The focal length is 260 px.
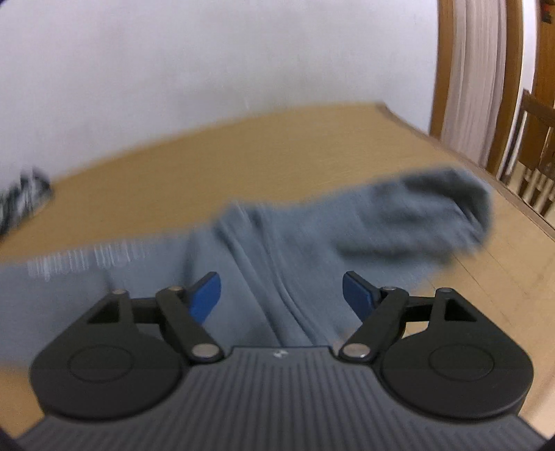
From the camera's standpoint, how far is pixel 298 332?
0.593ft

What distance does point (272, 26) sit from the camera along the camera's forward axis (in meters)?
0.49

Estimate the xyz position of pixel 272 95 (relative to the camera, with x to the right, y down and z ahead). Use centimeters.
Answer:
(-2.8, -38.5, 61.0)

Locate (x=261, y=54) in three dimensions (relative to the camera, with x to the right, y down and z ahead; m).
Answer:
(-0.055, -0.477, 0.534)

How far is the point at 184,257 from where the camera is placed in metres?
0.24

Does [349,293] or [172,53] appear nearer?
[349,293]

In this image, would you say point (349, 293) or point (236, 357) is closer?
point (236, 357)

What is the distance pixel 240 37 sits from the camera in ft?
1.61

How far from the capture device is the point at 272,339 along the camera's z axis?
178 millimetres

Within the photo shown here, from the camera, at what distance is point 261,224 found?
25.7 centimetres

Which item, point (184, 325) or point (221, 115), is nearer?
point (184, 325)

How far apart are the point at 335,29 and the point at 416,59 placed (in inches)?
13.04

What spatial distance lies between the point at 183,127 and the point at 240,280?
21.28 inches

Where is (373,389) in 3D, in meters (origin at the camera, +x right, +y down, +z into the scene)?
(0.020, 0.033, 0.047)

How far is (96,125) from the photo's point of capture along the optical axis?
49.3cm

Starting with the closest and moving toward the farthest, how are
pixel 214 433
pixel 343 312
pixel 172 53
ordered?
pixel 214 433 < pixel 343 312 < pixel 172 53

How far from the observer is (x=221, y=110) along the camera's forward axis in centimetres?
59.4

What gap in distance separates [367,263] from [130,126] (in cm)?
64.4

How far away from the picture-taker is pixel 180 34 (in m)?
0.44

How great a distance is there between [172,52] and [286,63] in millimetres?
296

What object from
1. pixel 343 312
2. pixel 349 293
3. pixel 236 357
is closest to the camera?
pixel 236 357

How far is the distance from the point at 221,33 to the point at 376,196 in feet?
1.86

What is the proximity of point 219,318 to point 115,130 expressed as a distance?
0.61 meters
